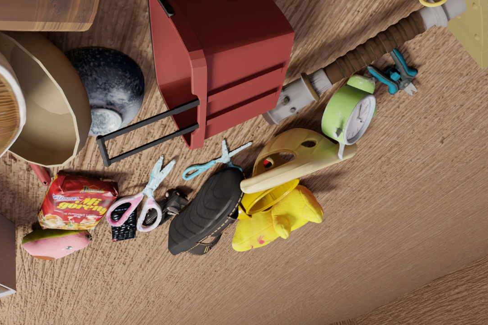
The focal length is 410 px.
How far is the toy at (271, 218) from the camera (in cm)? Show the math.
Edge pixels: (232, 248), (316, 198)
Actual size across the view ≈ 20.0 cm
Size in pixels = √((316 − 232)² + (248 − 198)²) = 98 px
Distance from the camera = focal length × actual size / size in pixels = 410 × 20.0 / 98 = 83.7 cm
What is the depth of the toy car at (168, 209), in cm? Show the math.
Edge pixels: (179, 189), (143, 225)
Actual size across the view ≈ 9.0 cm
Size in pixels = √((179 − 143)² + (225 − 189)²) = 51 px
Distance from the camera = focal length × actual size / size in pixels = 410 × 9.0 / 51 = 72.4 cm
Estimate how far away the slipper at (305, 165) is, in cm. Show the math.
Edge pixels: (240, 188), (356, 144)
Actual size across the view ≈ 19.7 cm
Size in pixels = √((356 − 240)² + (188 − 144)²) = 124 px
Distance from the camera = focal length × actual size / size in pixels = 410 × 19.7 / 124 = 65.1 cm
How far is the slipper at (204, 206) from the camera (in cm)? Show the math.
Edge pixels: (243, 173), (173, 254)
Actual size across the view ≈ 19.2 cm
Size in pixels = √((243 − 173)² + (254 − 173)²) = 107 px
Distance from the camera = focal length × actual size / size in pixels = 410 × 19.2 / 107 = 73.6 cm
